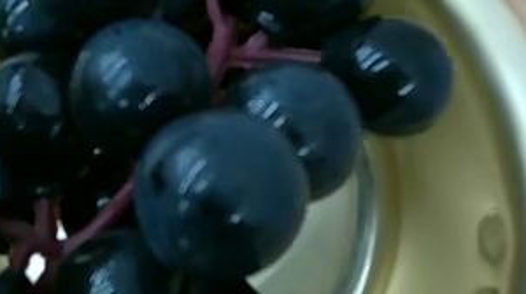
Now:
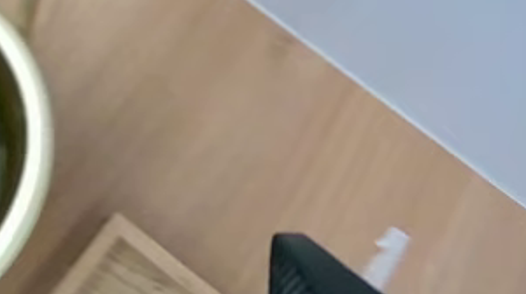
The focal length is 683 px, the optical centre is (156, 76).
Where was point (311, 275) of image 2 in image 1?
on the gripper
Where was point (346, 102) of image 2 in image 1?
out of view
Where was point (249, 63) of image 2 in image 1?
out of view
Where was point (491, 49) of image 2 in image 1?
out of view
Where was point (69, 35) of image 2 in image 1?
out of view
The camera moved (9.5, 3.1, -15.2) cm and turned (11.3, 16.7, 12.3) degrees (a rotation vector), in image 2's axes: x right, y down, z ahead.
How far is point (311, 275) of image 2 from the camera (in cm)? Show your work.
Match in image 1: it moves with the camera, so can't triangulate
Depth by eye ≈ 9.7 cm
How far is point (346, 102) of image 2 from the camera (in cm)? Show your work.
Match in image 1: out of view, so can't triangulate
Depth by eye ≈ 38.8 cm
